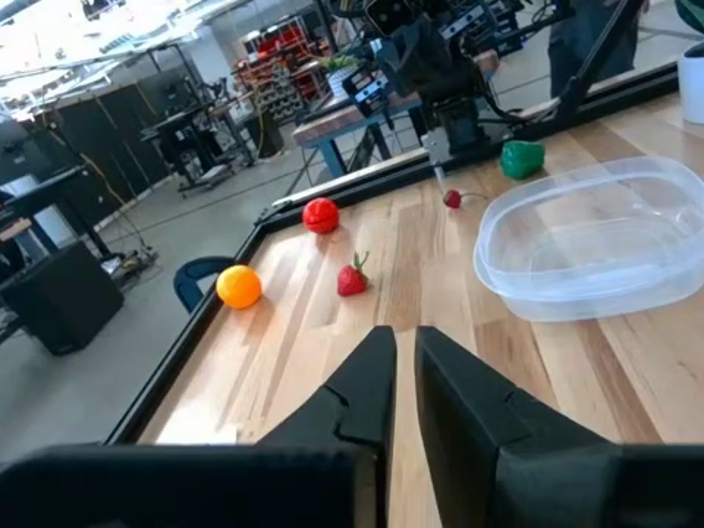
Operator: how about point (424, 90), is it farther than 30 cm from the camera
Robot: yes
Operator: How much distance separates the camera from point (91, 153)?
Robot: That's 435.0 cm.
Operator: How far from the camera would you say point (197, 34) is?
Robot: The camera is 460.5 cm from point (197, 34).
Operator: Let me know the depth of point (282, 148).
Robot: Roughly 486.8 cm from the viewpoint.
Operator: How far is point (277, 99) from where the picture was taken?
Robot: It's roughly 463.4 cm from the lens.
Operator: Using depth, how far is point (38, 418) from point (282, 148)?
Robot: It comes to 320.4 cm.
